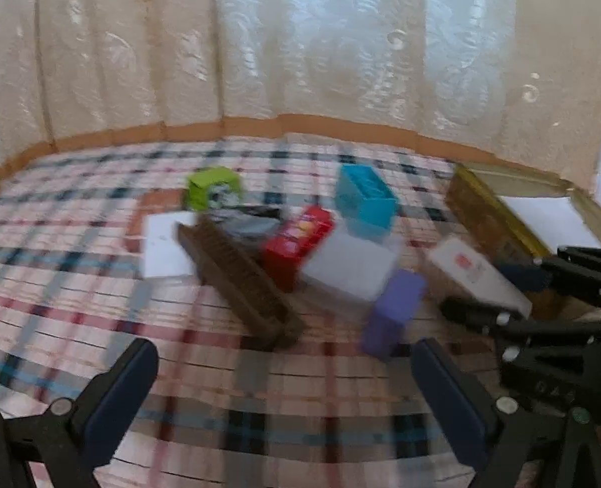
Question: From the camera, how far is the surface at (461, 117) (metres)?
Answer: 0.382 metres

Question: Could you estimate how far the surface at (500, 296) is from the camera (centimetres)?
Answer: 15.6 centimetres

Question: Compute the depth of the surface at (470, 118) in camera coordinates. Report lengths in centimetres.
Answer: 38.0 centimetres

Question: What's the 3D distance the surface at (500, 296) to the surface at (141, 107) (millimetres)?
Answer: 471 millimetres

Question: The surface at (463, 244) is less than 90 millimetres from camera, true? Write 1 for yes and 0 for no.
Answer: 0

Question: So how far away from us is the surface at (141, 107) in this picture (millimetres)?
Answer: 369 millimetres

